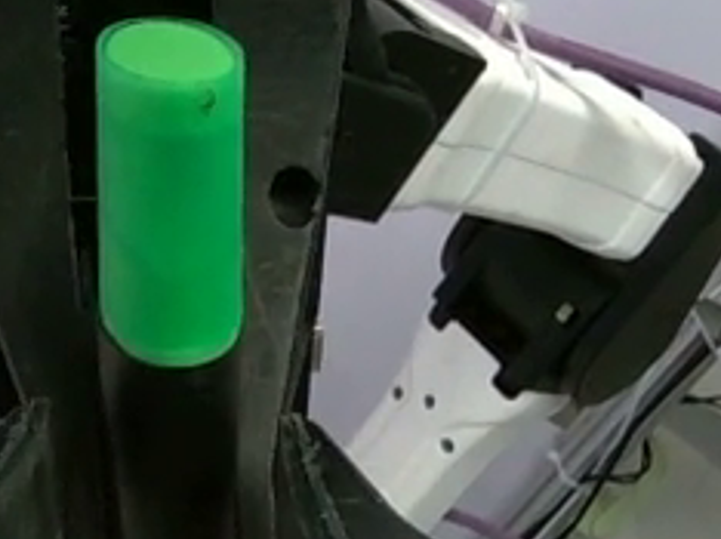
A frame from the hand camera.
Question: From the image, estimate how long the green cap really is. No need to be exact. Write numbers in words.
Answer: four centimetres

